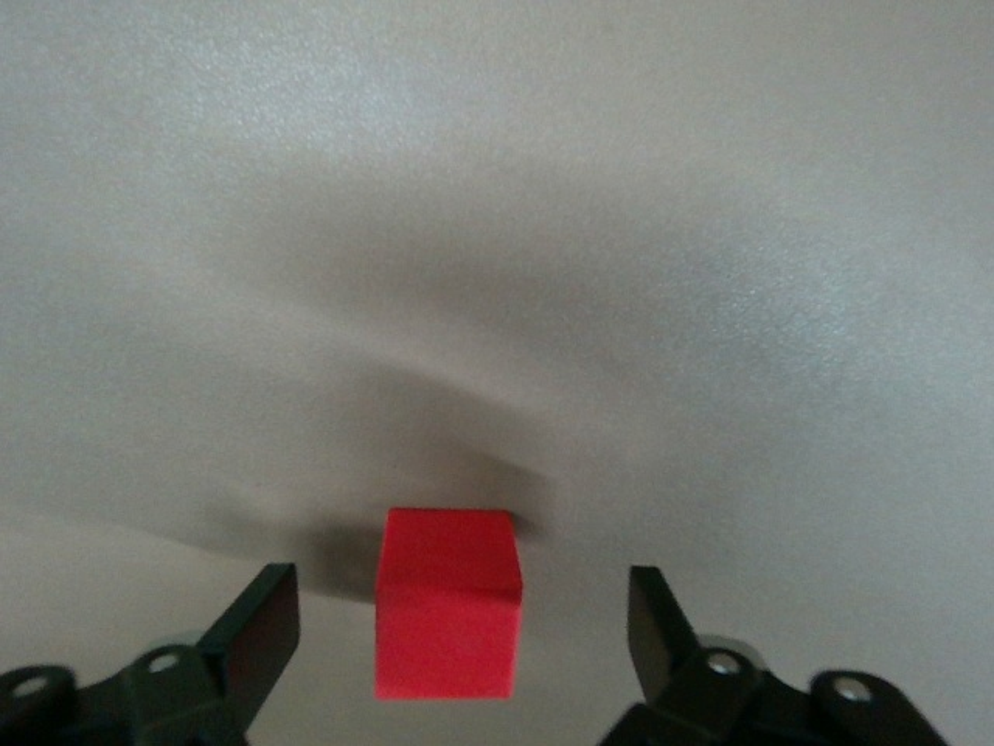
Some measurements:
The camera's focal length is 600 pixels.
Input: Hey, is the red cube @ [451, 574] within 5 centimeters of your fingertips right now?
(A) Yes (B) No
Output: (A) Yes
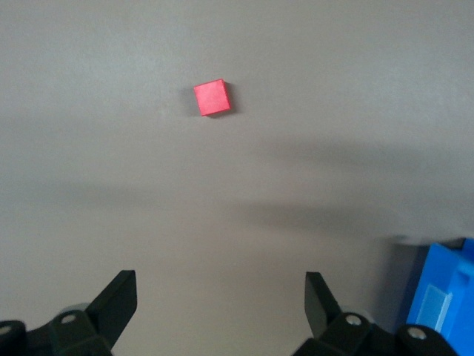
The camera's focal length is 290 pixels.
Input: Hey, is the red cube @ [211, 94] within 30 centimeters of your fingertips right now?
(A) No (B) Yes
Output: (B) Yes
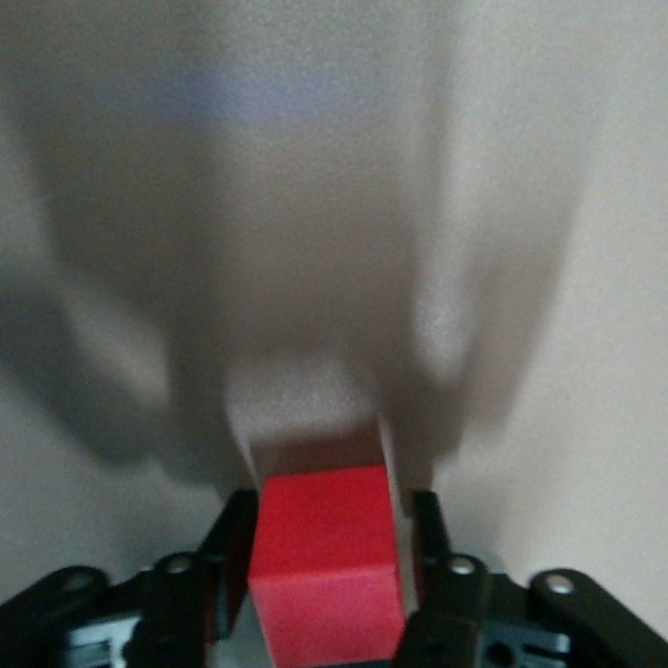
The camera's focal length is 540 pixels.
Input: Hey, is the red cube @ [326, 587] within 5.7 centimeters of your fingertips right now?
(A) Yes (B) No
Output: (A) Yes
